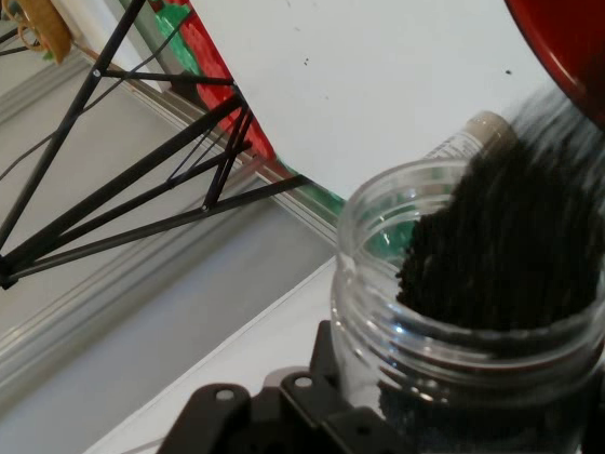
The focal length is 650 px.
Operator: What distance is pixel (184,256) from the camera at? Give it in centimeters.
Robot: Looks like 122.7 centimeters.
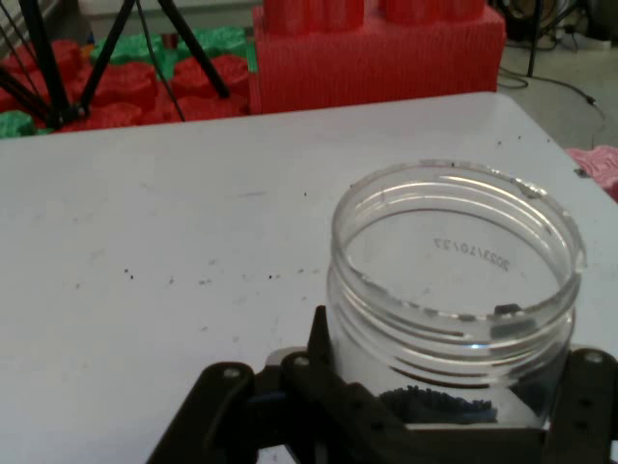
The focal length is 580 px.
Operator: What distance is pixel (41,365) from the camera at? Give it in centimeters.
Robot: Looks like 38.4 centimeters.
